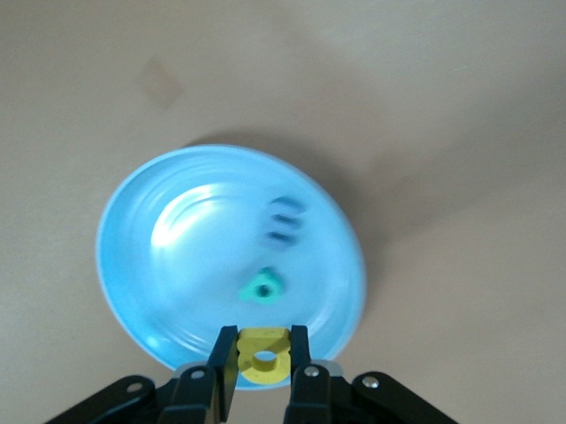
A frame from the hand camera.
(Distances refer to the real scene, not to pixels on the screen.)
Between the spot at pixel column 122, row 126 and the spot at pixel column 55, row 123, how far is it? A rough figure will do.
Answer: 54 millimeters.
i need the depth for the spot at pixel column 438, row 153
A rough figure will do.
Answer: 222 millimeters.
I want the one farther from the camera, the spot at pixel column 459, row 90 or the spot at pixel column 427, row 290.
Answer: The spot at pixel column 427, row 290.
Checking: how far is the spot at pixel column 55, row 123 from my camera right now? A rough figure will do.
Answer: 257 millimeters.
Say the depth of the spot at pixel column 122, row 126. A rough figure will do.
Answer: 250 millimeters.
